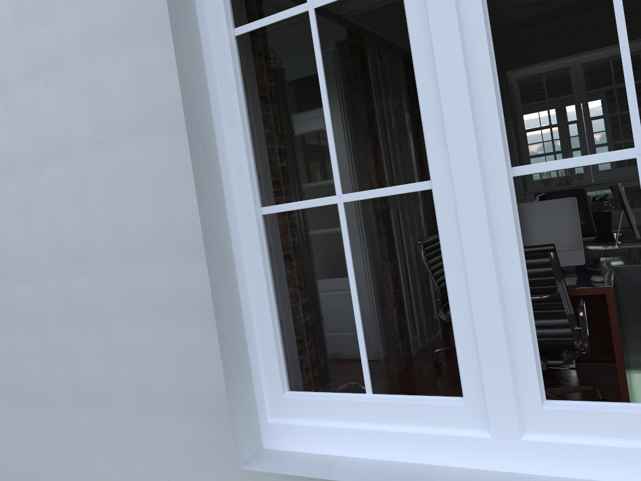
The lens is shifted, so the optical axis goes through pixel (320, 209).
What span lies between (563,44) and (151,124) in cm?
566

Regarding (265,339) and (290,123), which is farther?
(290,123)

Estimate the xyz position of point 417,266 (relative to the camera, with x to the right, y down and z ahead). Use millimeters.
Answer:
(895, 524, 5095)

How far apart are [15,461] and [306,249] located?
1.83 metres

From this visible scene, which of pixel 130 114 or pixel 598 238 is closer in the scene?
pixel 130 114

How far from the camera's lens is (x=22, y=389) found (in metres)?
2.49

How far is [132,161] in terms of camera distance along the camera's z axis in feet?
6.76

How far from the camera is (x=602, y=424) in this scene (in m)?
1.25

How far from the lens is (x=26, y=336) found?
245 cm

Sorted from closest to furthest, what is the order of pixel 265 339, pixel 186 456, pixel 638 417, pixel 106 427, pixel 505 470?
pixel 638 417 → pixel 505 470 → pixel 265 339 → pixel 186 456 → pixel 106 427

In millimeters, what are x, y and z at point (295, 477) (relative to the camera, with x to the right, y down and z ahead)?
(-81, 878, 1815)

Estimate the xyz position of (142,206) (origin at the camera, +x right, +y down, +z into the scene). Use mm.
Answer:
(-659, -9, 2051)

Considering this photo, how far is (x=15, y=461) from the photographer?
2.56 metres

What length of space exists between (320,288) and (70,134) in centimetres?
317

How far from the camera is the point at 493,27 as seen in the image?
591cm

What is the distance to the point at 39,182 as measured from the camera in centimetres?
232

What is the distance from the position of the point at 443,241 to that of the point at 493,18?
190 inches

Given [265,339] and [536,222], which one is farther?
[536,222]

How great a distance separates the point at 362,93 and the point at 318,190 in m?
1.01

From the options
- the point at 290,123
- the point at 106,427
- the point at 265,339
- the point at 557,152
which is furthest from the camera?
the point at 557,152

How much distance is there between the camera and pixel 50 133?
2.27 meters

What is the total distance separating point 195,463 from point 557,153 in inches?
236

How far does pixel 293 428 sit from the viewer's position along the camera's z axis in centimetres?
164
